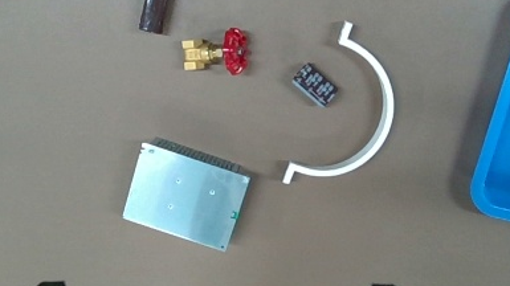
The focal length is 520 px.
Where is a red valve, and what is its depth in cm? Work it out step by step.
Position in the image: (236, 43)
Edge pixels: (235, 28), (235, 74)
Apparent size = 74 − 28 = 46 px
Physical size ≈ 5.1 cm
Distance = focal length × physical size ÷ apparent size = 520 × 5.1 ÷ 46 = 57.7 cm
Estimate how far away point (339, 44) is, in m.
0.592
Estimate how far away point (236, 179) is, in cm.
59.0
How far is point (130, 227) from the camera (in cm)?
65.1
